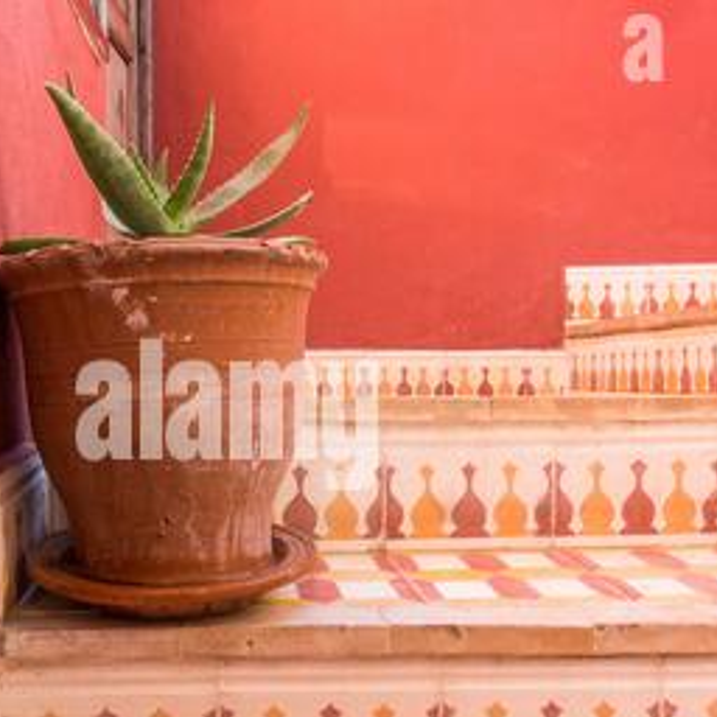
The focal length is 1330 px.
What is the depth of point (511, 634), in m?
1.332
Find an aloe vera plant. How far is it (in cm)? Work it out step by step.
Pixel: (155, 189)
Edge pixels: (7, 242), (312, 194)
Apparent size = sqrt((312 - 7)**2 + (242 - 194)**2) = 309 px
Real size ~ 30.8 cm
Depth = focal length * real size / apparent size = 1330 * 30.8 / 309 = 132.6 cm
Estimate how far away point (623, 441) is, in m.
1.776
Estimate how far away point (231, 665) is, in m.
1.339
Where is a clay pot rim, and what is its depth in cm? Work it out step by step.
Pixel: (166, 250)
Edge pixels: (1, 264), (320, 250)
Apparent size = sqrt((320 - 1)**2 + (264 - 250)**2) = 319 px
Real size ~ 30.7 cm
Depth = focal length * real size / apparent size = 1330 * 30.7 / 319 = 128.0 cm
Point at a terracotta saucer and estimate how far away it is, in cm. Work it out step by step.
Pixel: (169, 597)
Edge pixels: (40, 586), (309, 569)
Apparent size = sqrt((309 - 40)**2 + (586 - 569)**2) = 270 px
Real size ~ 27.0 cm
Depth = focal length * real size / apparent size = 1330 * 27.0 / 270 = 133.0 cm
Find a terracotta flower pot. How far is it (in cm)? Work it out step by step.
Pixel: (186, 326)
Edge pixels: (152, 242), (166, 583)
Apparent size = sqrt((166 - 152)**2 + (583 - 242)**2) = 341 px
Real size ~ 33.6 cm
Depth = focal length * real size / apparent size = 1330 * 33.6 / 341 = 131.0 cm
